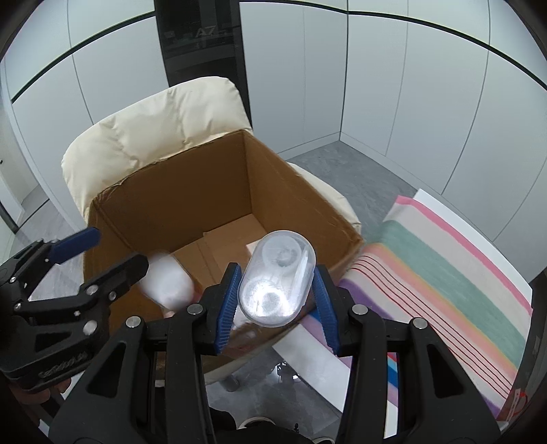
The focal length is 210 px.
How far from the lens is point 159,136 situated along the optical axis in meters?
0.444

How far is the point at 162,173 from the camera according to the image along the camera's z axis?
30.7 centimetres

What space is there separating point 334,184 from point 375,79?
752 millimetres

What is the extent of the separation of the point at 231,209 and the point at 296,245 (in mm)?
350

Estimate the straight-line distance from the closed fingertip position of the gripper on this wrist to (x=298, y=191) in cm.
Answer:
16.6

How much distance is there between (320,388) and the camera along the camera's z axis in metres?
0.225

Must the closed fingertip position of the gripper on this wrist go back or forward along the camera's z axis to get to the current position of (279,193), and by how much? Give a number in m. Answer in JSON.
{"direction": "forward", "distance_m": 0.204}

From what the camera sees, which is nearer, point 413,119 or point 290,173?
point 290,173

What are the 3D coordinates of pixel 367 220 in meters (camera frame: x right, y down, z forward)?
(0.479, 0.024, 1.022)

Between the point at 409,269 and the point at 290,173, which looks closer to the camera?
the point at 290,173

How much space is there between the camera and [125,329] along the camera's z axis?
56 mm

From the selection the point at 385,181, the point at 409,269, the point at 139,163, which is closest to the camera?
the point at 409,269

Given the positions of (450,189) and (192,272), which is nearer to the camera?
(192,272)

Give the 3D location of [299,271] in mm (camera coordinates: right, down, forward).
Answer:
(14, 32, 117)

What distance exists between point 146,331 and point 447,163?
4.430 feet

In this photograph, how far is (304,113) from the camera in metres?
1.221

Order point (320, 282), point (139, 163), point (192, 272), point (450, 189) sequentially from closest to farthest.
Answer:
1. point (320, 282)
2. point (192, 272)
3. point (139, 163)
4. point (450, 189)

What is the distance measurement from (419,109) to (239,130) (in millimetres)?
1118

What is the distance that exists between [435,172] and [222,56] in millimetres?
1302

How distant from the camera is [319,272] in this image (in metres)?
0.109

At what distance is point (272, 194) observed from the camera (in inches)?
14.15

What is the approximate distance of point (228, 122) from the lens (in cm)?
49.3

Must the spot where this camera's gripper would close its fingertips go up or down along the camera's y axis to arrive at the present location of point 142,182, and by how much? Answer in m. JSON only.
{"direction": "up", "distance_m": 0.090}

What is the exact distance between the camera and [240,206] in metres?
0.467

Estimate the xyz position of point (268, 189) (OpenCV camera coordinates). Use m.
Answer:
(-0.011, -0.045, 0.363)

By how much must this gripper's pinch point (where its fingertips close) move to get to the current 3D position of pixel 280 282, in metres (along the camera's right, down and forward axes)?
(0.002, 0.000, -0.018)

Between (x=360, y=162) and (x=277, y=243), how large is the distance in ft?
4.635
